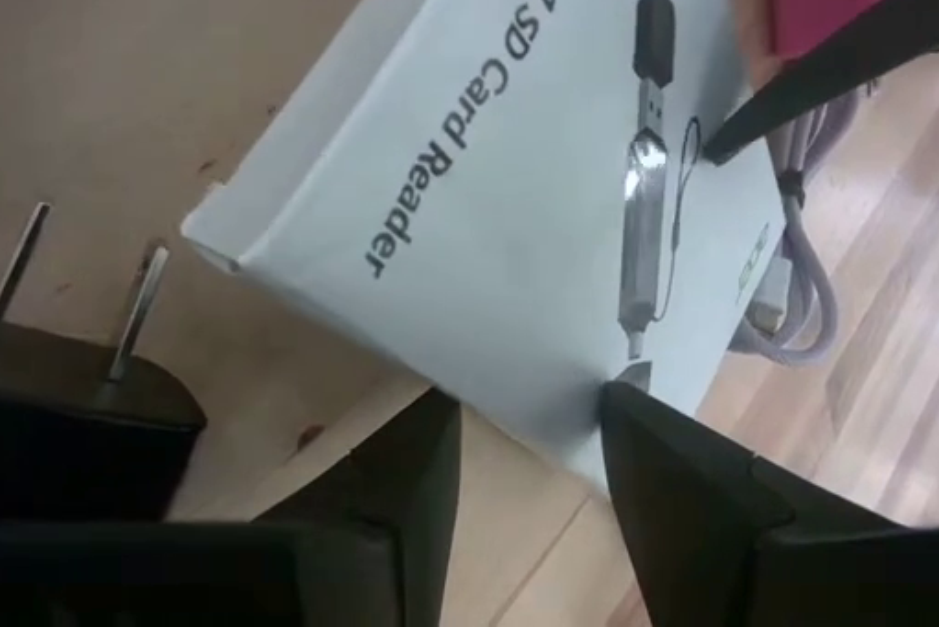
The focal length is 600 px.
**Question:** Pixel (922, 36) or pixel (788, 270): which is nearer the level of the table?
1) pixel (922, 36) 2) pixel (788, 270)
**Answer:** 2

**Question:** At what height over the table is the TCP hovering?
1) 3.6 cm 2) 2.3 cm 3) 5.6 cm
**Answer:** 2

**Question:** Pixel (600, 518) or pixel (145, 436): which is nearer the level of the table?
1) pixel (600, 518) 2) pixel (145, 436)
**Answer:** 1

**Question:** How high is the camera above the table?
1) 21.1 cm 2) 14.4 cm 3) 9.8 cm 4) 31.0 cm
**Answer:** 3

